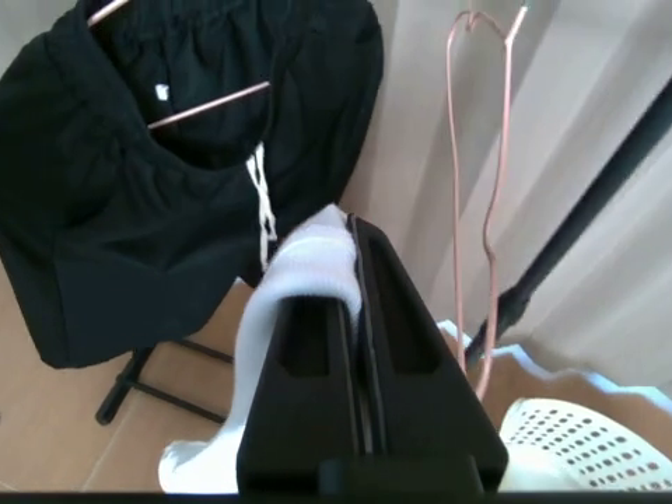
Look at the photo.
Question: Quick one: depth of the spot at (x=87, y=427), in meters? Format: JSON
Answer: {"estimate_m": 1.196}

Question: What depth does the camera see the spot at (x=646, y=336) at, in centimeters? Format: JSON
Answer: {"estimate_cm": 114.8}

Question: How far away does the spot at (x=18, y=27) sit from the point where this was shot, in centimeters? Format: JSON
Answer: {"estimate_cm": 99.5}

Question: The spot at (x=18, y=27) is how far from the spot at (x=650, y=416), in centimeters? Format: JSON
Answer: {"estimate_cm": 193.2}

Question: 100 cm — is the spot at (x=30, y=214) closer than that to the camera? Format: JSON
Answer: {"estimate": true}

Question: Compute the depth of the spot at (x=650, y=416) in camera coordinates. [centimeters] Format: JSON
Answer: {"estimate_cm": 135.6}

